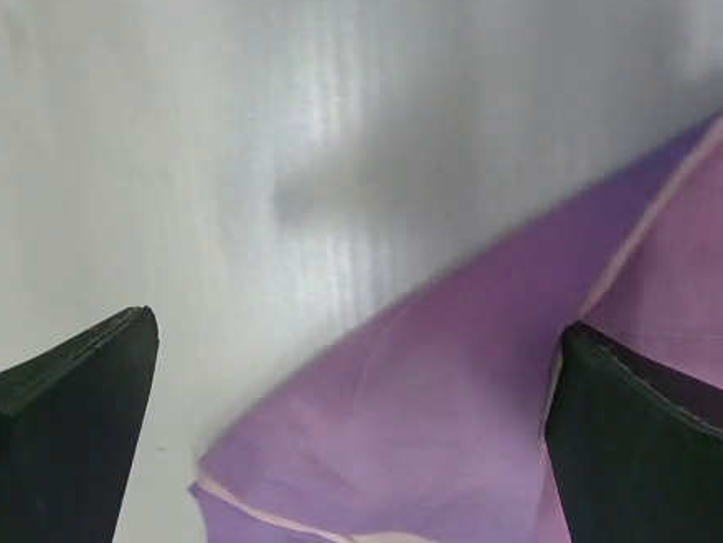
- Give the depth of the spot at pixel <101, 525> relative to the camera. Report lengths in cm. No need to be exact. Use a full sentence.
- The distance between the lens and the spot at pixel <101, 525> is 12 cm.
- How far off is the spot at pixel <461, 192> from whoever took this picture in cm? No need to be exact. Use a full sentence.
- The range from the camera to the spot at pixel <461, 192> is 15 cm.
- the depth at the spot at pixel <367, 160> in cm? No need to be exact. Use a full sentence.
- Along the camera's viewing axis, the spot at pixel <367, 160> is 15 cm out.
- What depth would a depth sensor at the camera report for the spot at pixel <326, 383> in cm? No need to be exact. Use a full sentence.
- Looking through the camera, the spot at pixel <326, 383> is about 19 cm away.
- Which is nearer to us in this shot, the spot at pixel <129, 27> or the spot at pixel <233, 510>? Use a full sentence.
- Of the spot at pixel <129, 27> and the spot at pixel <233, 510>, the one in front from the camera's view is the spot at pixel <129, 27>.
